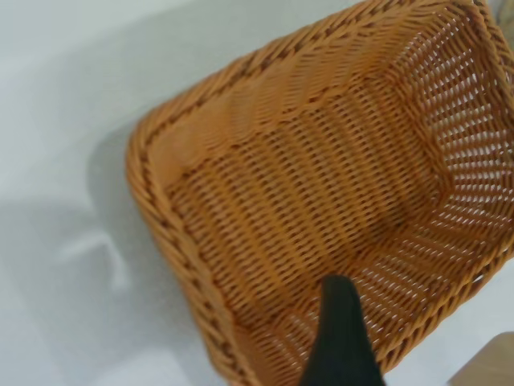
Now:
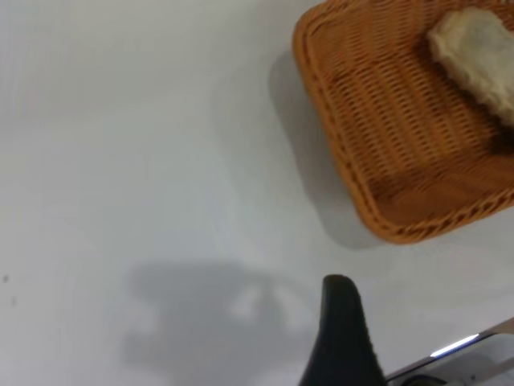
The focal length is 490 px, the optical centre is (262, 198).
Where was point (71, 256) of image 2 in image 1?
out of view
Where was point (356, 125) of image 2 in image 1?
[218, 235]
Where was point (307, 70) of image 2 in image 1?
[154, 213]
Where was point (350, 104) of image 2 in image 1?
[208, 208]
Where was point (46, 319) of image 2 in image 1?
out of view
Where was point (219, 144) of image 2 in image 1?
[18, 289]
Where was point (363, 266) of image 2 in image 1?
out of view
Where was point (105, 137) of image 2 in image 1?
out of view
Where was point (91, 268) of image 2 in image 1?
out of view
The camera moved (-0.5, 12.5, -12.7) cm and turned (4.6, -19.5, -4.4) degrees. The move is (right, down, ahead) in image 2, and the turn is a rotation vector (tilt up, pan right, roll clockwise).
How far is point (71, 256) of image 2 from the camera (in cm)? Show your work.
Match in image 1: out of view, so can't triangulate
Depth by eye ≈ 43.2 cm
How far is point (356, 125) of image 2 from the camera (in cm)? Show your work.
Match in image 1: (218, 235)
Lens distortion: small
With the camera's turn undone = (218, 235) rotated by (-4.6, 19.5, 4.4) degrees = (383, 280)
Shift in y = 280 − 125 = 155 px
Pixels from centre = 280 − 198 = 82 px
Depth = (focal length × move down − pixels from centre × move ahead) / shift = (490 × 12.5 − 82 × (-12.7)) / 155 = (6125 − (-1041.4)) / 155 = 7166.4 / 155 = 46.2 cm
